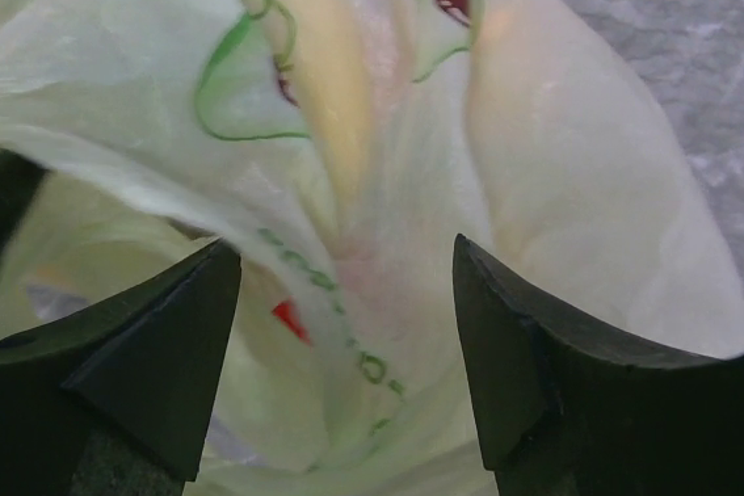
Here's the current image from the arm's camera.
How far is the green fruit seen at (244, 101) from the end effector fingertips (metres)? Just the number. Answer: 0.052
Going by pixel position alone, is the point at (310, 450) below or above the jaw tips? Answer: below
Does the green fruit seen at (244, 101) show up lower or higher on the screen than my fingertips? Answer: higher
